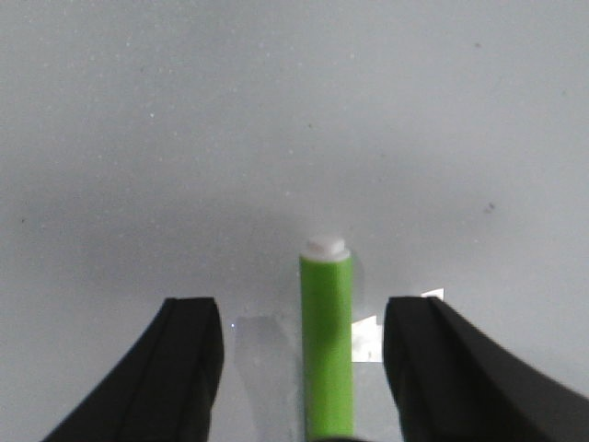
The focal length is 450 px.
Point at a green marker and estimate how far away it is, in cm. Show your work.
Location: (326, 260)
Edge pixels: (302, 338), (351, 338)
Size in pixels = 351 − 302 = 49 px
True size ≈ 1.6 cm
Depth = focal length × true size / size in pixels = 450 × 1.6 / 49 = 14.7 cm
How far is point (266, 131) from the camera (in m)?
0.14
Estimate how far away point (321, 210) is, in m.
0.14
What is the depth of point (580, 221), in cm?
14.3
